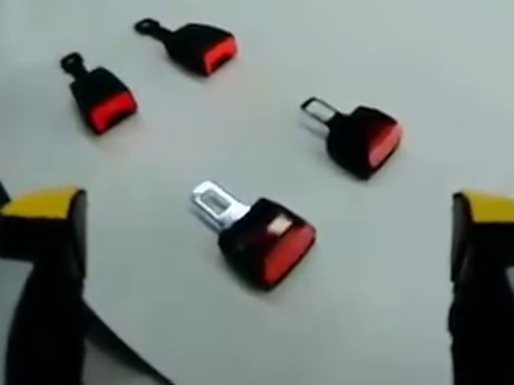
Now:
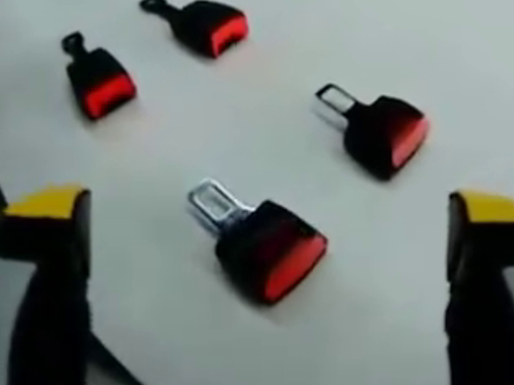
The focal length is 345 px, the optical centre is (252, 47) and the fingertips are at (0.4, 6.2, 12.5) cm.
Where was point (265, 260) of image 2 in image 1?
[261, 250]
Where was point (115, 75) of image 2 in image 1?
[117, 93]
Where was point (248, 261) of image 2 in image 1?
[246, 252]
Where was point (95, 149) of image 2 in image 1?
[101, 160]
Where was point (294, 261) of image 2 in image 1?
[287, 250]
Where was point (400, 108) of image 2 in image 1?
[376, 116]
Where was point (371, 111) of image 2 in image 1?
[350, 120]
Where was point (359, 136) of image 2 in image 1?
[340, 142]
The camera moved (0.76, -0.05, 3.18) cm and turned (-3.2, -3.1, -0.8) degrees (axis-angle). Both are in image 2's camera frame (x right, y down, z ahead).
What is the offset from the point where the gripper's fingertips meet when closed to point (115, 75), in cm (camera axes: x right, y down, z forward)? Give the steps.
In image 1: (117, 93)
Lens distortion: small
Without the rotation = (117, 93) rotated by (3.2, 3.1, 0.8) degrees = (138, 71)
Disparity in x = 138 - 115 = 23 px
Pixels from centre = 138 - 252 = -114 px
Depth = (focal length × move right - pixels from centre × move ahead) / disparity = (345 × 0.76 - (-114) × 3.18) / 23 = (262.2 - (-362.52)) / 23 = 624.72 / 23 = 27.2 cm
Right of the camera ≈ -11.5 cm
Down from the camera ≈ 2.4 cm
Offset = (right, down, depth) - fingertips = (-11.5, 2.4, 27.2) - (0.4, 6.2, 12.5) = (-11.9, -3.8, 14.7) cm
Would the fingertips close on that exact spot? no
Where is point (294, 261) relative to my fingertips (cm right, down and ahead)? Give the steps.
In image 1: (287, 250)
Lens distortion: too large to triangulate
Depth ≈ 14.9 cm
Right of the camera ≈ 2.1 cm
Down from the camera ≈ 10.8 cm
Offset = (right, down, depth) - fingertips = (2.1, 10.8, 14.9) - (0.4, 6.2, 12.5) = (1.7, 4.6, 2.4) cm
Would the fingertips close on that exact spot? no
